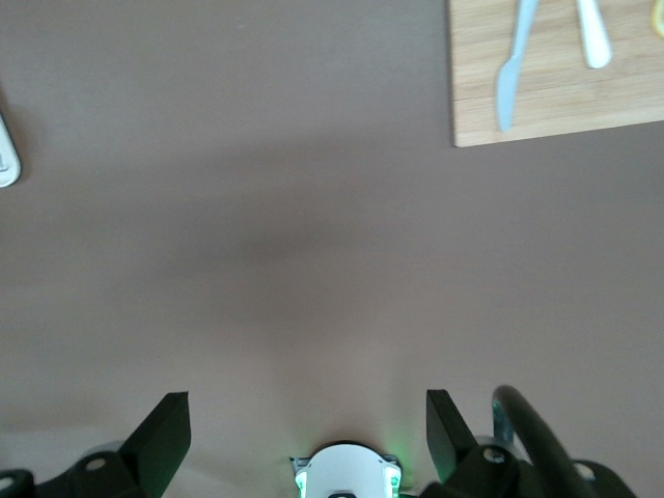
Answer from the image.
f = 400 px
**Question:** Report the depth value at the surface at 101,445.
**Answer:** 71.9 cm.

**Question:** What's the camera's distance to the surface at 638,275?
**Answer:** 54.4 cm.

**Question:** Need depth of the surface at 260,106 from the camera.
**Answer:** 48.9 cm.

